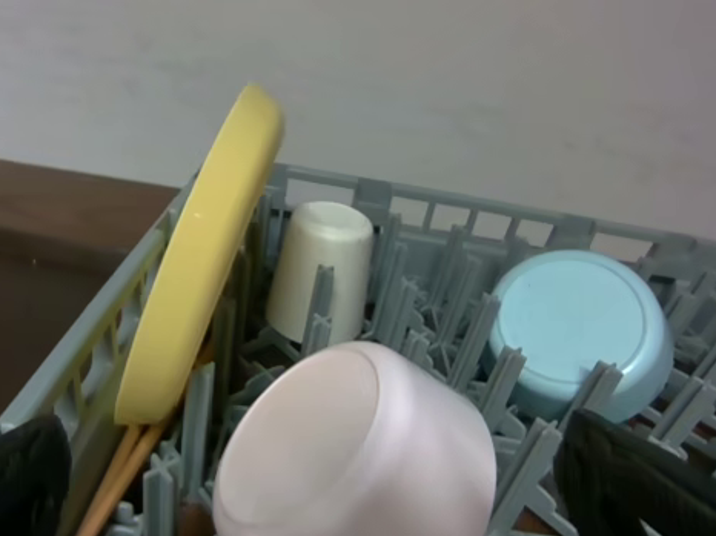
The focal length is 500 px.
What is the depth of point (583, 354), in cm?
29.5
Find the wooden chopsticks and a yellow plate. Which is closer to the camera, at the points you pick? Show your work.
Wooden chopsticks: pixel (116, 470), depth ~ 24.1 cm
Yellow plate: pixel (202, 244), depth ~ 17.6 cm
Depths: 17.6 < 24.1
Closer: yellow plate
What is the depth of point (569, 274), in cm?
31.9
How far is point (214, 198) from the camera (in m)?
0.178
